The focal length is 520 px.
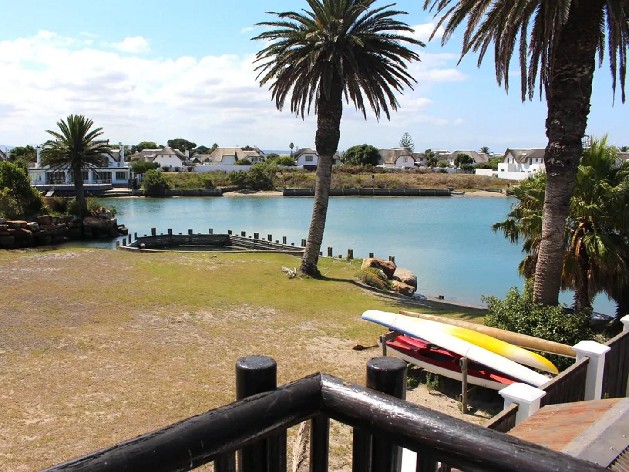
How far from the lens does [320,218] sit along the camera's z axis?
2206 centimetres

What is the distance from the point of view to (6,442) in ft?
26.5

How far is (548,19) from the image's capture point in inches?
472

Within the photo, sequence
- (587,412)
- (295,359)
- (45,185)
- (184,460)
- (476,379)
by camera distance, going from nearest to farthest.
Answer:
1. (184,460)
2. (587,412)
3. (476,379)
4. (295,359)
5. (45,185)

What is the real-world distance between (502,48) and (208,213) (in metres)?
59.0

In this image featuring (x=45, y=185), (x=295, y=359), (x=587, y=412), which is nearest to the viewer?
(x=587, y=412)

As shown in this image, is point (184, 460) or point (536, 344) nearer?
point (184, 460)

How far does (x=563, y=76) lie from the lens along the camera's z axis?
12883 millimetres

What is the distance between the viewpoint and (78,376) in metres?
10.8

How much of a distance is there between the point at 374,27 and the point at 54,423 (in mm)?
17587

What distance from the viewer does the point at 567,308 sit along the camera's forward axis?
536 inches

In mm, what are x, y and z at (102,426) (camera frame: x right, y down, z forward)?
(-3549, 3189, 8742)

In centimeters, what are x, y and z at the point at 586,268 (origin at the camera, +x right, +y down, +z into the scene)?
(777, 92, 1494)

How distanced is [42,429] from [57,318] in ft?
21.8

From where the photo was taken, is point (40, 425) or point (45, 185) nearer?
point (40, 425)

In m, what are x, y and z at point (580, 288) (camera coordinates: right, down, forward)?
(7.57, 1.51, 14.87)

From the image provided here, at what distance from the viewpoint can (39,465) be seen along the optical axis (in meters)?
7.48

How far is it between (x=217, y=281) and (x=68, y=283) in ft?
17.3

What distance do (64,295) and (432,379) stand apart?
482 inches

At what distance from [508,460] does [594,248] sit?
48.0 feet

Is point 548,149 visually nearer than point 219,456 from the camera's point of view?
No

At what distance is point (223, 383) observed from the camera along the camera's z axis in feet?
35.3

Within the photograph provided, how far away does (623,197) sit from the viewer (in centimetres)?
1438
